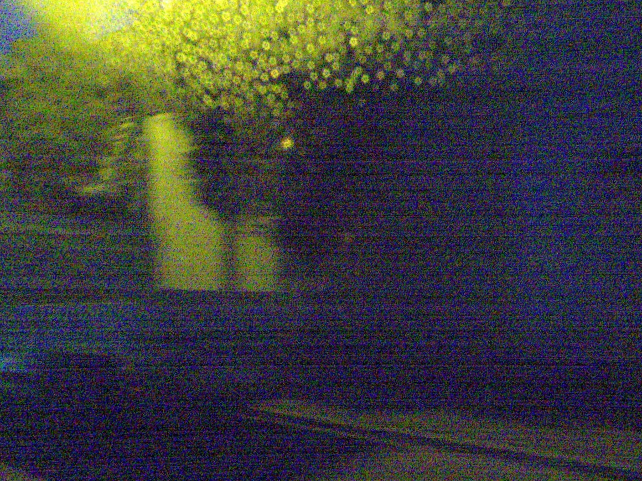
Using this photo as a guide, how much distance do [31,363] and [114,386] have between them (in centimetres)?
203

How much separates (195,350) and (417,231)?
19.9 feet

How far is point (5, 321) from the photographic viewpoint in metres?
6.18

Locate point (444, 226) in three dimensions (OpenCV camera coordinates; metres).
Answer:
(2.26, -0.24, 9.78)

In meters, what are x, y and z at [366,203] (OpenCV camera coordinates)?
(0.82, -0.62, 9.59)

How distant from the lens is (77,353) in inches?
222

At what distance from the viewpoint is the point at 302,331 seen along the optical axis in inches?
233

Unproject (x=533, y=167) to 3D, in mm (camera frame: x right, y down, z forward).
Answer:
(3524, -1187, 8735)

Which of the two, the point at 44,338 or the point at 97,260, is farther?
the point at 97,260

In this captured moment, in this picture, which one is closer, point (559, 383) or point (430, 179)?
point (559, 383)

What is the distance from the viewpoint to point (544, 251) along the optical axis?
8.54 metres

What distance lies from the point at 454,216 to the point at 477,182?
0.72m

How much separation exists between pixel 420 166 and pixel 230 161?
11.4 feet

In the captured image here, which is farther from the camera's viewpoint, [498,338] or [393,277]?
[393,277]

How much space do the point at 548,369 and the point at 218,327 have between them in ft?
18.0

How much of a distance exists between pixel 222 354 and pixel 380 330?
547 centimetres

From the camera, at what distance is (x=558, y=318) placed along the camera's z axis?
829cm

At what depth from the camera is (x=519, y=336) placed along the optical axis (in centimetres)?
868

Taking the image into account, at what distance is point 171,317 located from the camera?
15.7 ft

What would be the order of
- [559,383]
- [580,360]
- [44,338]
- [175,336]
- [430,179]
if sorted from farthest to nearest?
[430,179]
[580,360]
[559,383]
[44,338]
[175,336]

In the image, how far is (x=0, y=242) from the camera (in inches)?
264

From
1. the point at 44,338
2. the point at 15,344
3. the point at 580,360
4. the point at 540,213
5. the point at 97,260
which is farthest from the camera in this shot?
the point at 540,213

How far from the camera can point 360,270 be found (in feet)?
36.0
